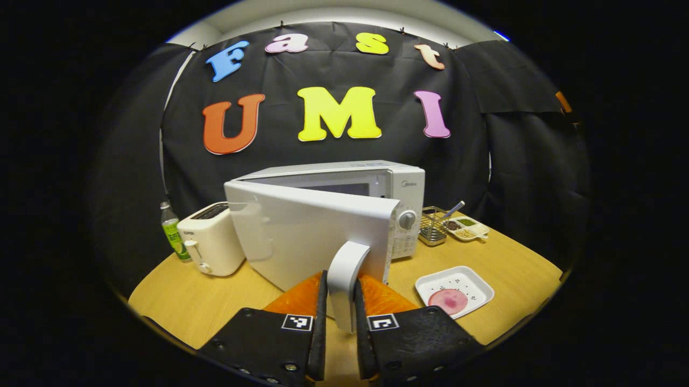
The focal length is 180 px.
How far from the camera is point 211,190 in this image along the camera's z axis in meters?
0.559

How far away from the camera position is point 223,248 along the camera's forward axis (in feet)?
0.969

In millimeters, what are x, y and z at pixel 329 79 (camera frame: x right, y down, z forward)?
(-58, -588, 594)

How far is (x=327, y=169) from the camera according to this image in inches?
12.38

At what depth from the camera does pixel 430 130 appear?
674mm

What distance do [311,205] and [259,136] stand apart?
0.602m

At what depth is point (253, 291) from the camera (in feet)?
0.886

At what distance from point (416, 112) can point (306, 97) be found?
0.503m

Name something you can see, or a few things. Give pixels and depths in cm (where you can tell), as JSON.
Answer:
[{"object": "green bottle", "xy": [171, 231]}, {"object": "white square plate", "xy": [470, 285], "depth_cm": 23.6}, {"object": "cream toaster", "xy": [213, 244], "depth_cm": 27.3}, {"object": "round wooden table", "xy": [215, 300]}, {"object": "white microwave", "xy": [376, 180], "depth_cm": 33.3}, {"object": "wire basket", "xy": [436, 228]}]

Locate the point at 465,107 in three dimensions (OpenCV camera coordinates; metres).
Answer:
(0.711, -0.584, 0.680)

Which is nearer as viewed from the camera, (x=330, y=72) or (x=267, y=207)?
(x=267, y=207)

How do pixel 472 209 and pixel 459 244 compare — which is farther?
pixel 472 209

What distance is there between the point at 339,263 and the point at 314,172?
225 mm

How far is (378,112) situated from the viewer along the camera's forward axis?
0.650 m

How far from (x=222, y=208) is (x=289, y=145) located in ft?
1.229

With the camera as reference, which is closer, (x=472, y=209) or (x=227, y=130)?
(x=227, y=130)

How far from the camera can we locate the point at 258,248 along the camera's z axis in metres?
0.239

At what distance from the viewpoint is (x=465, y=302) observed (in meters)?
0.193
